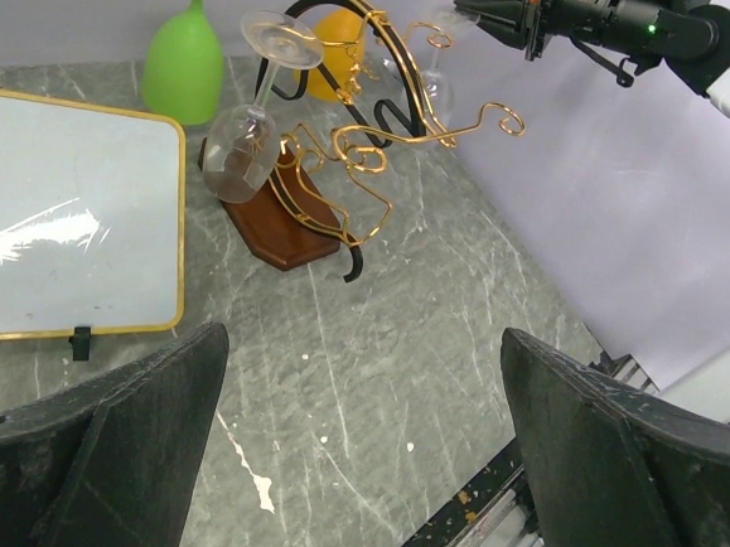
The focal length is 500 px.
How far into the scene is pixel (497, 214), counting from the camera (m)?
Around 0.879m.
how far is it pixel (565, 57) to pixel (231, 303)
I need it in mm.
Around 625mm, point to point.
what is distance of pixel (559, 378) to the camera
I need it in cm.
It's roughly 10.7cm from the lens.
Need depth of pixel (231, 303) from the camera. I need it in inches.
Its depth is about 22.1in.
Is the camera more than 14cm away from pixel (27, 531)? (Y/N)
N
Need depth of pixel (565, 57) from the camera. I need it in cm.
Roughly 76.1cm from the viewpoint.
